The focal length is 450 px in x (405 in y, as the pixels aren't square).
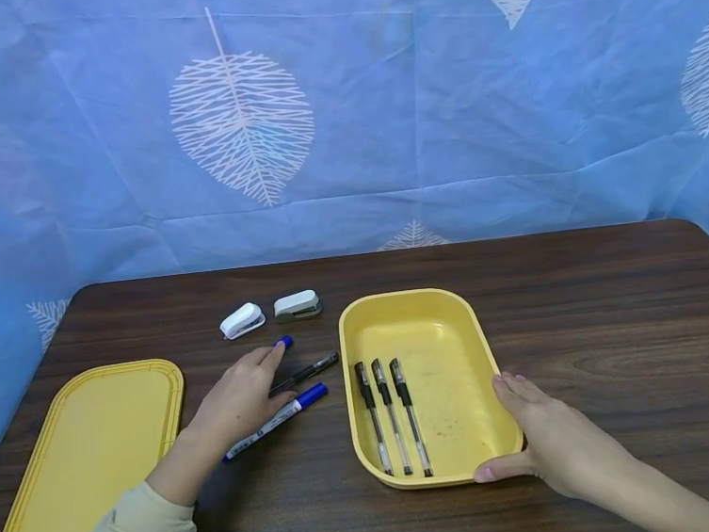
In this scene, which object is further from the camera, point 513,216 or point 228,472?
point 513,216

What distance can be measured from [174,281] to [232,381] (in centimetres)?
31.4

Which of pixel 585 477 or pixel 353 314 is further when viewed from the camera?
pixel 353 314

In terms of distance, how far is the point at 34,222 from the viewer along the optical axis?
0.586 metres

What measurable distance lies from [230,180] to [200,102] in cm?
11.6

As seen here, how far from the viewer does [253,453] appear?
0.510m

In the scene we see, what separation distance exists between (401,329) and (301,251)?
0.214 meters

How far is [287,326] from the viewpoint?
65.0 centimetres

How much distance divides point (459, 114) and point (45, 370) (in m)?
0.659

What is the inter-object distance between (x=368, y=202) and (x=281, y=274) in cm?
19.2

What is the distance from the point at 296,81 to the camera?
19.18 inches

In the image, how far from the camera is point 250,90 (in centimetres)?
49.2

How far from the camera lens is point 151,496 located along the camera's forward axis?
0.369 m

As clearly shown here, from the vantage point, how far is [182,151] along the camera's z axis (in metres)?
0.536

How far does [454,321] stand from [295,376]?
22.2 centimetres

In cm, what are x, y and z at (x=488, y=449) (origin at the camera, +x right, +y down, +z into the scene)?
(14.2, 21.7, 49.5)

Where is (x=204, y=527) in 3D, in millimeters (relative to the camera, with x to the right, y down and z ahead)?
(-153, 295, 459)

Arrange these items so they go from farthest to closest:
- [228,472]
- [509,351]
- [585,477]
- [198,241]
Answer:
[198,241] → [509,351] → [228,472] → [585,477]

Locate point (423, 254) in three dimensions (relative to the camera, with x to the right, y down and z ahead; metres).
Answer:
(0.109, -0.021, 0.720)

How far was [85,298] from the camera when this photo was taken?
0.689 metres

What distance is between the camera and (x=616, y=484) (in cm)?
33.1

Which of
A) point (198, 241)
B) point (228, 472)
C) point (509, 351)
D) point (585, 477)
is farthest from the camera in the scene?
point (198, 241)

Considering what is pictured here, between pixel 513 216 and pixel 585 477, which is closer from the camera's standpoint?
pixel 585 477
